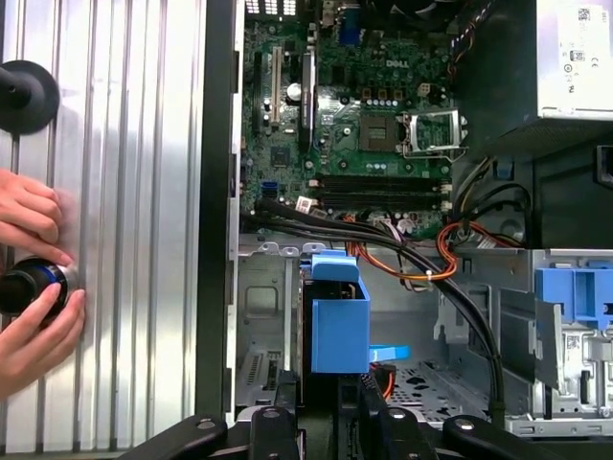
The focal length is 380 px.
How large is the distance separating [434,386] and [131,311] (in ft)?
1.103

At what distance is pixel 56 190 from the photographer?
427mm

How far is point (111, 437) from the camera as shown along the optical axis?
1.381ft

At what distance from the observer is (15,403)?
416 millimetres

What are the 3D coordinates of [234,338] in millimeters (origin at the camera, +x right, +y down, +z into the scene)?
(-52, 74, 269)

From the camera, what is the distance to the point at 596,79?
0.984ft

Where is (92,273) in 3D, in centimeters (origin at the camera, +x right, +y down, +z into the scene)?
(-24.3, 4.5, 42.6)

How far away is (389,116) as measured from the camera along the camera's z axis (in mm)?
432

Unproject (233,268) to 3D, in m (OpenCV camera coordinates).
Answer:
(-0.052, 0.025, 0.270)

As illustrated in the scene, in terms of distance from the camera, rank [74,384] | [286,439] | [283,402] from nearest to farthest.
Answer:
[286,439] < [283,402] < [74,384]

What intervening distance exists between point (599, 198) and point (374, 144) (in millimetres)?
223

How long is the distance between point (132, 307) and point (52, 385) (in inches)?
4.86

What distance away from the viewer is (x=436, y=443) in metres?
0.106

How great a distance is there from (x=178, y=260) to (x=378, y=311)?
238 millimetres

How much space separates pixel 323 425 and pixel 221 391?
0.470ft

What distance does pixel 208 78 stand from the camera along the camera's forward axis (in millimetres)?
266

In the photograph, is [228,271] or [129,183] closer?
[228,271]

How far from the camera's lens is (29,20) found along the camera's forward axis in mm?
431

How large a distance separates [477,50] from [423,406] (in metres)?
0.356

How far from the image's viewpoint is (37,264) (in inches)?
15.72

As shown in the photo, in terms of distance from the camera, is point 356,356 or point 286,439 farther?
point 356,356

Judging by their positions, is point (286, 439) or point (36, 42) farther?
point (36, 42)

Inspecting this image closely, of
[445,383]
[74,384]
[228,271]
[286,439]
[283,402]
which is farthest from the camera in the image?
[74,384]
